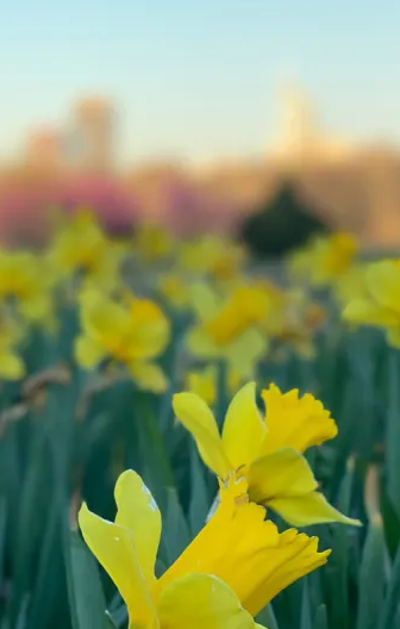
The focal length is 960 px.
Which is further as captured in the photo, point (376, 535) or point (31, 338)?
point (31, 338)

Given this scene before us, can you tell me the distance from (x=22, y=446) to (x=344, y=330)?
113 cm

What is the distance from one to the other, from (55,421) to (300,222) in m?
8.29

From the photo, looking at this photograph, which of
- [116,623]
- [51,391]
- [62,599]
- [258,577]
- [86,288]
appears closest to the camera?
[258,577]

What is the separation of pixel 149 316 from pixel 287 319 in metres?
0.83

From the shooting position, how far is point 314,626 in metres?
0.61

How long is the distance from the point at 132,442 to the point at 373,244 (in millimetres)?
11987

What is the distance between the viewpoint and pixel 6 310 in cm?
222

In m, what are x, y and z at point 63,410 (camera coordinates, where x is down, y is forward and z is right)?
(0.12, 1.19, -0.17)

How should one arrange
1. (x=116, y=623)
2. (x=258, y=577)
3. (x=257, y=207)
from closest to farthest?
(x=258, y=577) → (x=116, y=623) → (x=257, y=207)

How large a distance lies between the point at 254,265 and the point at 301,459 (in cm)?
735

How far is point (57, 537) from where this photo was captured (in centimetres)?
93

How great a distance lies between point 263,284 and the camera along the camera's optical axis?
2.26m

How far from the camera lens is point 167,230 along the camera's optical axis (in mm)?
3516

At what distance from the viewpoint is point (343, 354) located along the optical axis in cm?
207

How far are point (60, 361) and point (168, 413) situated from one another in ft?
2.01

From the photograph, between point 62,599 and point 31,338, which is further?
point 31,338

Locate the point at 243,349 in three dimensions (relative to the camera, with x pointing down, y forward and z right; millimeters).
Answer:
(56, 1516, 69)

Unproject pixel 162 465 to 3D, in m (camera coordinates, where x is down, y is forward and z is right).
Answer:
(0.13, 0.86, -0.03)

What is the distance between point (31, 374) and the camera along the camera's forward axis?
1.99 metres

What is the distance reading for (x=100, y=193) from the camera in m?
9.40

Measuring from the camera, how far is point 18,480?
1174mm

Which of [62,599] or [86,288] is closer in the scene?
[62,599]
